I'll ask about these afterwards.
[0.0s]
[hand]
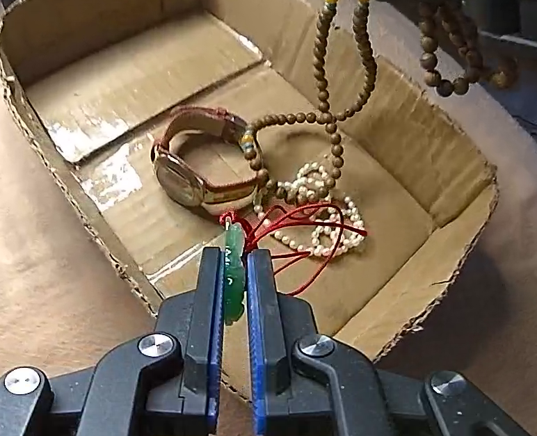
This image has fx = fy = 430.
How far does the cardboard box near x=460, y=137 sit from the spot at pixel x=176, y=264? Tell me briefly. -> 163 millimeters
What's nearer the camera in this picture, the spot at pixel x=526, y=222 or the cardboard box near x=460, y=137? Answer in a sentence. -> The cardboard box near x=460, y=137 is closer to the camera.
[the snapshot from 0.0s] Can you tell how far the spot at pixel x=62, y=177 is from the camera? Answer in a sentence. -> The camera is 171 millimeters from the spot at pixel x=62, y=177.
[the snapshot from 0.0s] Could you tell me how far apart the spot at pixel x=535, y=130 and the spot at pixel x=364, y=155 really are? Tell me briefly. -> approx 808 millimeters
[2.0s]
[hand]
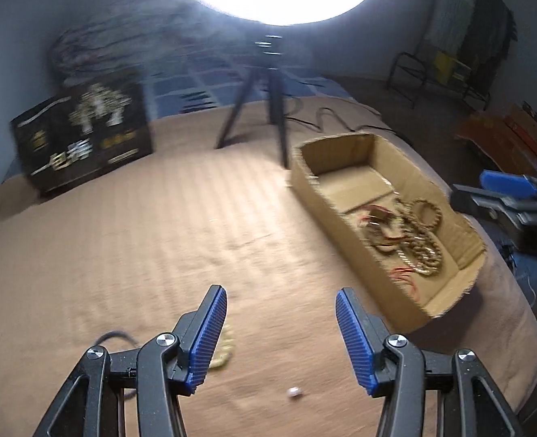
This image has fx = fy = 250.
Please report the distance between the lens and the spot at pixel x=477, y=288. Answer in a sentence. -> It's roughly 265 millimeters from the lens.
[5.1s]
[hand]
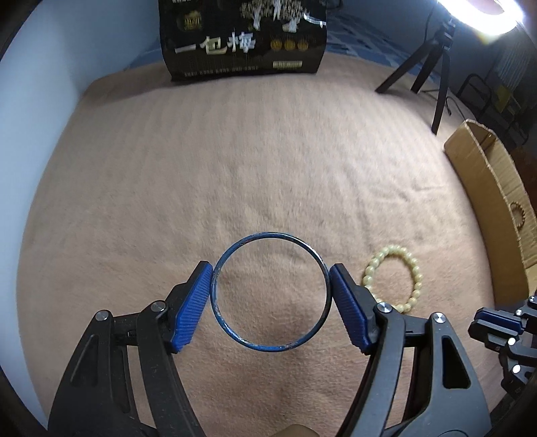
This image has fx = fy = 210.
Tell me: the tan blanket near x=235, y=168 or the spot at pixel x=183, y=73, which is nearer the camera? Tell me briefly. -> The tan blanket near x=235, y=168, I think.
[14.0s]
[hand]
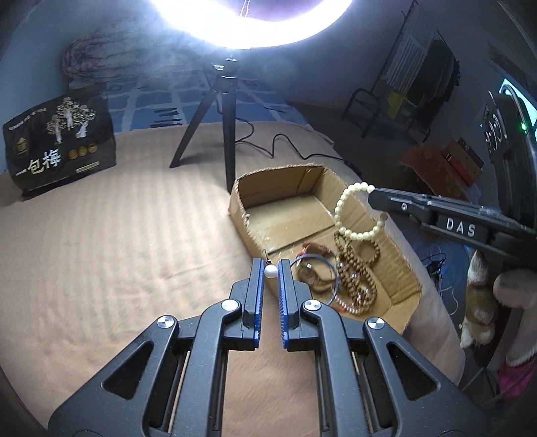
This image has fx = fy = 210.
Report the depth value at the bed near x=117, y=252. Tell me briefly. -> Looks like 204 millimeters.
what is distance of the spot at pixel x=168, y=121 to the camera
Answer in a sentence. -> I'd estimate 432 millimeters.
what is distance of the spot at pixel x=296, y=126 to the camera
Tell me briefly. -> Looks like 547 millimeters.
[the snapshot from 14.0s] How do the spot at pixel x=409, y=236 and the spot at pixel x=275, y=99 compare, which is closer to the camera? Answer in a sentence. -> It looks like the spot at pixel x=275, y=99 is nearer.
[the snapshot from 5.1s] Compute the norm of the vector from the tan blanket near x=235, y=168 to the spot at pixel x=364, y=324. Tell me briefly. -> Estimated: 159 millimeters.
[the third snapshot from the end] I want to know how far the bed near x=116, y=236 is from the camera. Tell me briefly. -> Around 275 millimeters.
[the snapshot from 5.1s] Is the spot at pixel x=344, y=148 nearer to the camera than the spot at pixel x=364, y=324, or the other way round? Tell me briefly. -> The spot at pixel x=364, y=324, by the look of it.
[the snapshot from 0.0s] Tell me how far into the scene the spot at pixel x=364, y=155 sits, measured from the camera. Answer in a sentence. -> It's about 264 millimeters away.
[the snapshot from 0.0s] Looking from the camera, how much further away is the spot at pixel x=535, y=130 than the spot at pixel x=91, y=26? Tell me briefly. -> Roughly 583 millimeters farther from the camera.
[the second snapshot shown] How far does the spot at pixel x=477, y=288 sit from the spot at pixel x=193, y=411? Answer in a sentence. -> I get 402 millimeters.
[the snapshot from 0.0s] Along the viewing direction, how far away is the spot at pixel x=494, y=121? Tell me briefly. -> Approximately 325 millimeters.
